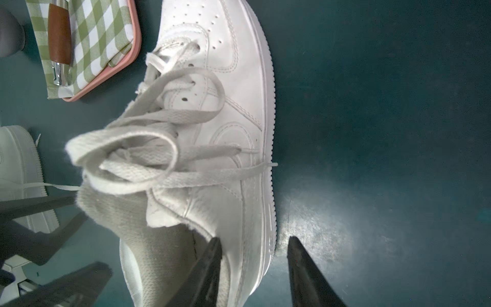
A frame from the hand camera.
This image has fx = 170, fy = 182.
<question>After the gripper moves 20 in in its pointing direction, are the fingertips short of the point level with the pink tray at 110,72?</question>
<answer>No</answer>
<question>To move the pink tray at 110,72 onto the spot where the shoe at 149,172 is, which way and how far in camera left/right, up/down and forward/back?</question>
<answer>Right by 5.8 in, then down by 4.6 in, then back by 6.1 in</answer>
